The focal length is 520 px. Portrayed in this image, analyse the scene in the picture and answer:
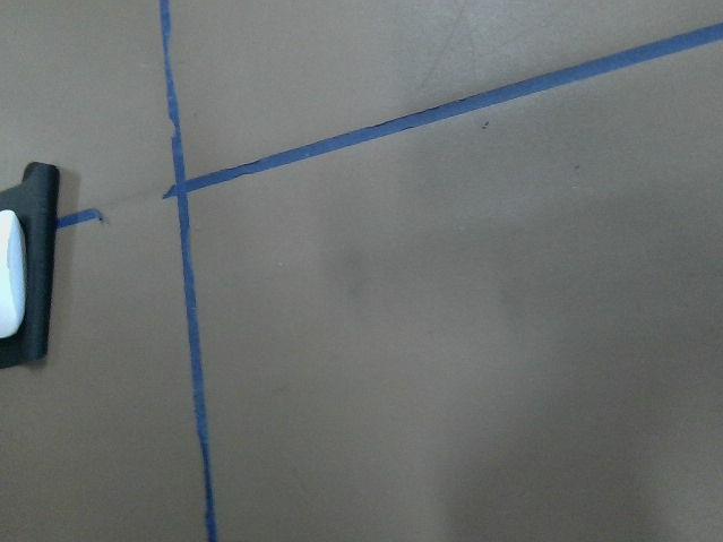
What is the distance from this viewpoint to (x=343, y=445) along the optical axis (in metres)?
0.365

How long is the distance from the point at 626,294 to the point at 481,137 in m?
0.136

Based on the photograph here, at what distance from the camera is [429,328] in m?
0.352

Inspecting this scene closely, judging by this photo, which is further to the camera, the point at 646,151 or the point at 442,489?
the point at 442,489

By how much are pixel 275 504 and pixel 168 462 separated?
0.096 m

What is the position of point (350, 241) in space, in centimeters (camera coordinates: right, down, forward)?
(-0.8, -2.1, 37.5)

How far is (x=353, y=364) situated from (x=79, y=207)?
0.287 meters

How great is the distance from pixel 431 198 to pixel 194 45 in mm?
246

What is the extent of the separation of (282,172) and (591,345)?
0.247m

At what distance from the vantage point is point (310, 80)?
0.397 m

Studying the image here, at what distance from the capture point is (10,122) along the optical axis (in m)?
0.499

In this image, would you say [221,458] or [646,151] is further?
[221,458]

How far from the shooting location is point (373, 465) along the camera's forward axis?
356 mm

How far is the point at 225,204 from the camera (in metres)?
0.412

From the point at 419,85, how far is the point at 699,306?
0.227 m

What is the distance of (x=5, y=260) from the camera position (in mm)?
446

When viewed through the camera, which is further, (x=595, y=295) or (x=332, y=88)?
(x=332, y=88)

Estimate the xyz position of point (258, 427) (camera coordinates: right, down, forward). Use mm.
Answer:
(-76, 115, 386)

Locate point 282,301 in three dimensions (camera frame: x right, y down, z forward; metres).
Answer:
(-0.059, 0.023, 0.389)

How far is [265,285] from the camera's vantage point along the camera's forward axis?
39.4 cm

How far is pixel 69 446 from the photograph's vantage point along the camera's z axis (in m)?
0.441

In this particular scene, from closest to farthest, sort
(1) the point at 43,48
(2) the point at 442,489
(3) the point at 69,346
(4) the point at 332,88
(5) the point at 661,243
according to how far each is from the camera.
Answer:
(5) the point at 661,243
(2) the point at 442,489
(4) the point at 332,88
(3) the point at 69,346
(1) the point at 43,48

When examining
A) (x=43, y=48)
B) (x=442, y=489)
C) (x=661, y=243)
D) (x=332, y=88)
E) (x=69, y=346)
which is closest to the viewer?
(x=661, y=243)
